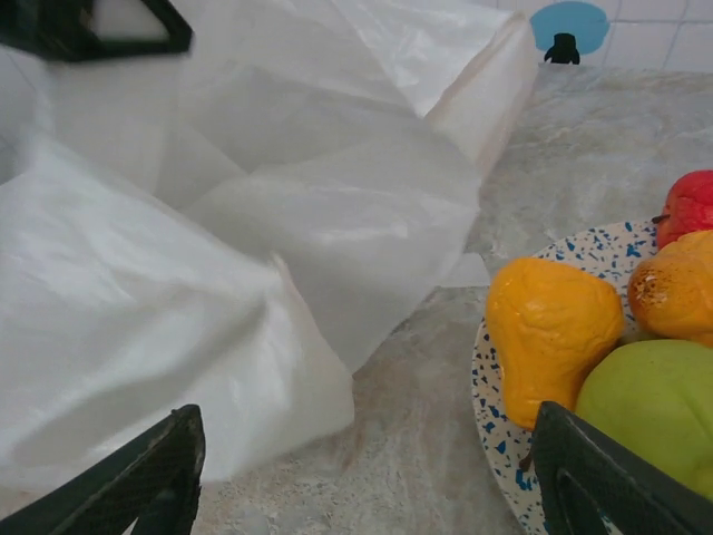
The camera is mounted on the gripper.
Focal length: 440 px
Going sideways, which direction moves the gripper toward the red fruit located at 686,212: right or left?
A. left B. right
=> B.
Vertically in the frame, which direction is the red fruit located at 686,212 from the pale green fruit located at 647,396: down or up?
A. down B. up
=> B.
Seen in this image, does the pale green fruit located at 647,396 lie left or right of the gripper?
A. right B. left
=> A.
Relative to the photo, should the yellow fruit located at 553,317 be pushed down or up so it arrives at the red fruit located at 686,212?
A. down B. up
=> B.
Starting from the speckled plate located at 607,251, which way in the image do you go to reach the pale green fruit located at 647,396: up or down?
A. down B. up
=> A.
